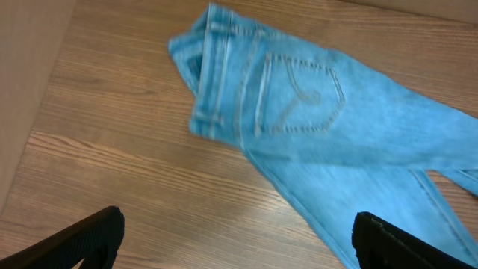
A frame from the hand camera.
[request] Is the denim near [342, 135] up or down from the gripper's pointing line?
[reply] down
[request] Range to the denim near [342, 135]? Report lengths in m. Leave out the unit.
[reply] 0.424
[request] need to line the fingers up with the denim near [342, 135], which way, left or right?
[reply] right
